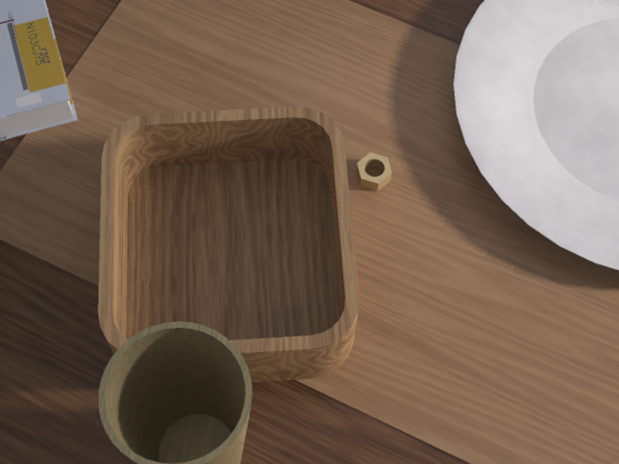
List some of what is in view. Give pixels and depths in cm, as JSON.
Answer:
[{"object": "cup", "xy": [177, 396], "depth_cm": 53.4}]

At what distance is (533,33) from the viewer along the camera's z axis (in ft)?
2.19

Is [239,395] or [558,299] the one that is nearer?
[239,395]

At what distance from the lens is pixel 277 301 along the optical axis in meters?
0.59

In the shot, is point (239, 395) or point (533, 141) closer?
point (239, 395)

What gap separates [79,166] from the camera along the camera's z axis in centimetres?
63.0

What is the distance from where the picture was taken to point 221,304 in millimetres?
588

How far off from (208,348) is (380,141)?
0.22 m

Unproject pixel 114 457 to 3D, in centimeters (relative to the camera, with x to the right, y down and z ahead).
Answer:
(-10.6, 12.3, 55.4)

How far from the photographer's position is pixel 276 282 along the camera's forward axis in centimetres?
59.5

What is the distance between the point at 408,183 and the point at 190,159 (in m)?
0.14

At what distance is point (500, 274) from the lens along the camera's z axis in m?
0.60

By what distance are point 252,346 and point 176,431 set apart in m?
0.07

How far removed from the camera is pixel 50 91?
62.4 centimetres

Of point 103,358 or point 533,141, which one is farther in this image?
point 533,141

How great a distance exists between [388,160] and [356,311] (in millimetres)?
124

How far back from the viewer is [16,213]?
616 millimetres

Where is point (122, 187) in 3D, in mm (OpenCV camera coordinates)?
(-110, -26, 597)
